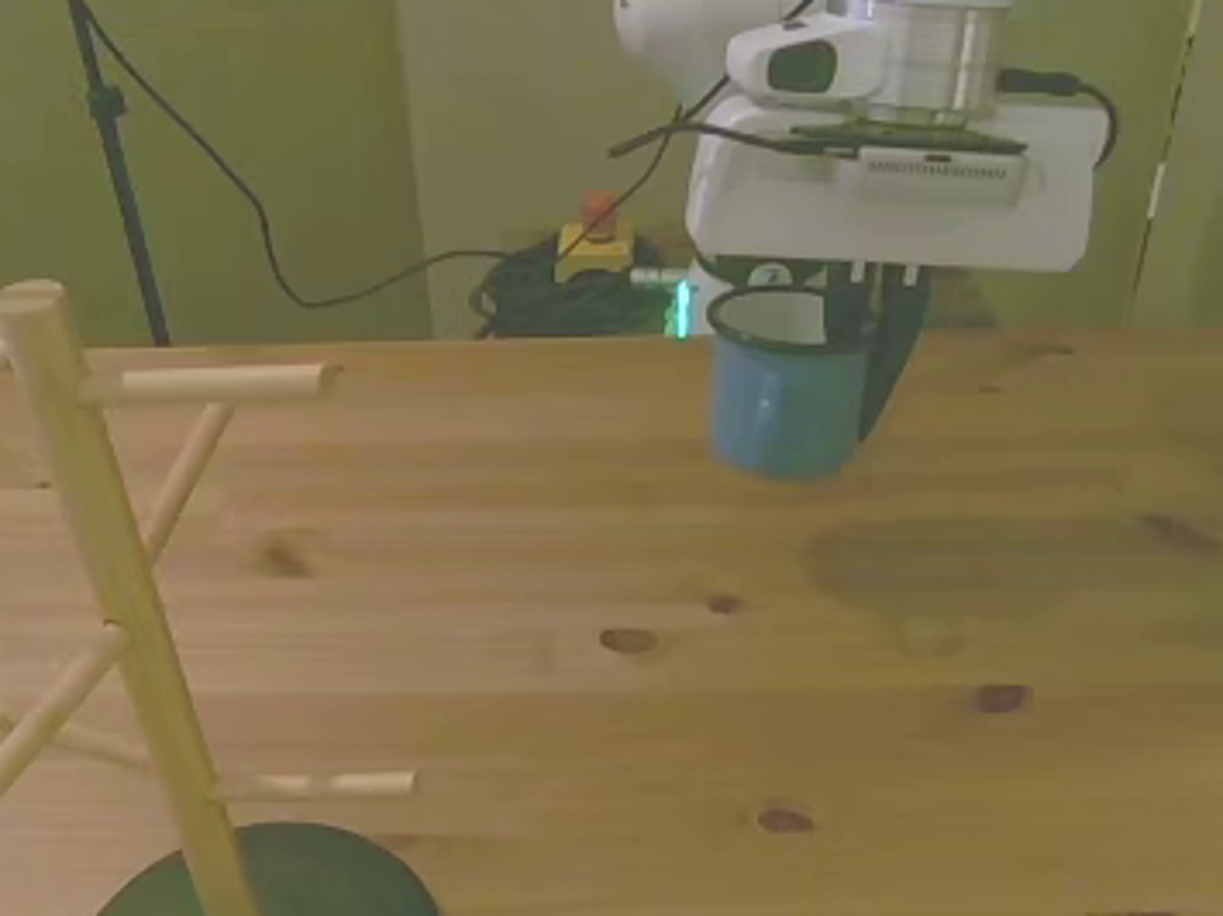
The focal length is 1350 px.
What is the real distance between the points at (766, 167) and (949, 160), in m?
0.089
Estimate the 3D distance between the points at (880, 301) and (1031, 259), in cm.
7.6
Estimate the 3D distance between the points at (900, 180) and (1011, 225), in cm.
6.0
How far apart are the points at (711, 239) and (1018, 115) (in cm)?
15.7
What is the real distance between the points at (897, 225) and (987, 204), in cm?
4.4
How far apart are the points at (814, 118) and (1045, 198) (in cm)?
12.5
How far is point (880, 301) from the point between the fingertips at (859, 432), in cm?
7.6
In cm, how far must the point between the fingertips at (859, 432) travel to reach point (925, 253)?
10.5
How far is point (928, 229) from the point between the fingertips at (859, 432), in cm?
11.7
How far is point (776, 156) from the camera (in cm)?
65.2
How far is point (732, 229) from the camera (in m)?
0.661
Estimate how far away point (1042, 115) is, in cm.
64.9
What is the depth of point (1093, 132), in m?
0.652
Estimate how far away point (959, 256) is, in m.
0.671
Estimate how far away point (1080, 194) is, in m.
0.660
